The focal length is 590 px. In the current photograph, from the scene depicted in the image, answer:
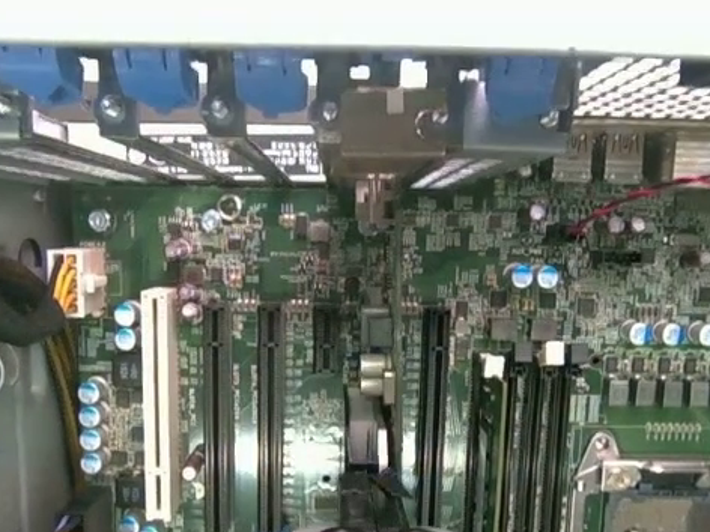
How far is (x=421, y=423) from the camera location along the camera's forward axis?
22.4cm

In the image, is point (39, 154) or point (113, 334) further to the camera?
point (113, 334)

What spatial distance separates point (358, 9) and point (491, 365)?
6.23 inches

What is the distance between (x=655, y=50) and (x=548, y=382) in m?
0.170

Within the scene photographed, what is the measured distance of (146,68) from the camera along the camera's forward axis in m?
0.098

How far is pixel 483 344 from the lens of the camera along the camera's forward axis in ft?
0.736

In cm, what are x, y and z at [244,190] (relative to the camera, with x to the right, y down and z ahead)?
(-4.1, -2.8, 22.1)

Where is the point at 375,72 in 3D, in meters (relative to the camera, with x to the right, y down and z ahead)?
(0.004, -0.035, 0.110)

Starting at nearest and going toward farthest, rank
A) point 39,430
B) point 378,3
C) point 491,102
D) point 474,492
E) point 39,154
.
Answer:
point 378,3 < point 491,102 < point 39,154 < point 39,430 < point 474,492

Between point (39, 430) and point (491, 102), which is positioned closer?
point (491, 102)

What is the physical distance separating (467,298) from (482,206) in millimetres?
35

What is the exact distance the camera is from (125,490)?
0.220 m

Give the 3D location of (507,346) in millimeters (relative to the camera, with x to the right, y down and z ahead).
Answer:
(58, 31, 224)

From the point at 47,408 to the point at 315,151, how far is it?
0.493ft

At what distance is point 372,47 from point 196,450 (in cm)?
19.0

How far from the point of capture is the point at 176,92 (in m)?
0.102

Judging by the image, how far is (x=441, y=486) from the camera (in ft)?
0.735

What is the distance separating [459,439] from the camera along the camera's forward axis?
8.88 inches

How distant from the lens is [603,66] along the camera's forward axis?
0.439 feet

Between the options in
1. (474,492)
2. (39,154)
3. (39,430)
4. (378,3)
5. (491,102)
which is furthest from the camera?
(474,492)

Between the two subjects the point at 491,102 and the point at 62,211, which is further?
the point at 62,211

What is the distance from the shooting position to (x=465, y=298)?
22.4 cm

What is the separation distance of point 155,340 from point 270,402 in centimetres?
4.8
